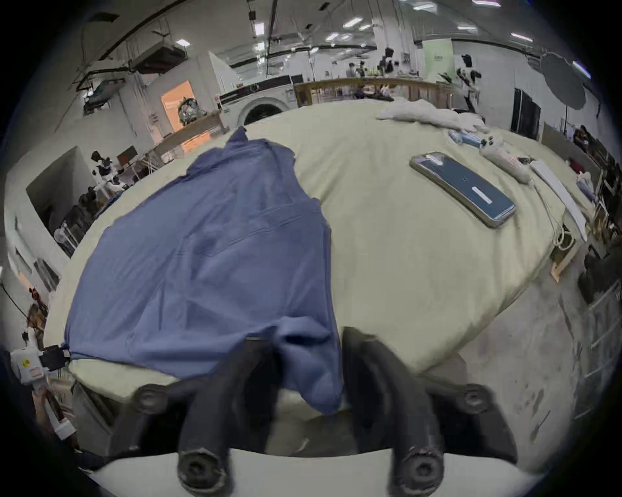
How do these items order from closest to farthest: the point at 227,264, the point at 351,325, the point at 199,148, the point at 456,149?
the point at 351,325, the point at 227,264, the point at 456,149, the point at 199,148

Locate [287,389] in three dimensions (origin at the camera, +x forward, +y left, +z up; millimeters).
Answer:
(79, 13, -75)

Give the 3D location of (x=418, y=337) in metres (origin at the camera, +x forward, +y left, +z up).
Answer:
(0.099, -0.071, -0.059)

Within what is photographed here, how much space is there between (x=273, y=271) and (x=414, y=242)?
12.4 centimetres

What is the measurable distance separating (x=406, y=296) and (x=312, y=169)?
214 millimetres

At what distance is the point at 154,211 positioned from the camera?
0.31 metres

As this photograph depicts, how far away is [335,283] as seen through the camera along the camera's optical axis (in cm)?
13.8

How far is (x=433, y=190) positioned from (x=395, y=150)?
0.391 ft

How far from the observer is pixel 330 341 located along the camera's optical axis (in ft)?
0.28

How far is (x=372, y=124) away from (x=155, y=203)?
57.7 cm

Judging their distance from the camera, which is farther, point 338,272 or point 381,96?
point 381,96

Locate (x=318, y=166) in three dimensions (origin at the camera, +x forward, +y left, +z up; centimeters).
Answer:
(25.7, -1.1, 12.2)

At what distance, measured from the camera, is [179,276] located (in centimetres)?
16.9

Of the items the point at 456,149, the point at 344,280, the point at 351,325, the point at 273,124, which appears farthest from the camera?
the point at 273,124

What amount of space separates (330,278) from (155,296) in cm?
19.8

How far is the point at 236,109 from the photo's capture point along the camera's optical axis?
3.618ft

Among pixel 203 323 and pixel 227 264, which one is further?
pixel 227 264

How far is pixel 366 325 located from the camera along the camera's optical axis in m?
0.11

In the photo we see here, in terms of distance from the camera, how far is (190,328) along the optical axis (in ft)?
0.43

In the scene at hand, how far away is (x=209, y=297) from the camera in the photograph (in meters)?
0.14

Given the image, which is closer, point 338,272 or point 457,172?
point 338,272

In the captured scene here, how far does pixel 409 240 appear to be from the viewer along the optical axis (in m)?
0.15

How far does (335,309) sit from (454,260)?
108 millimetres
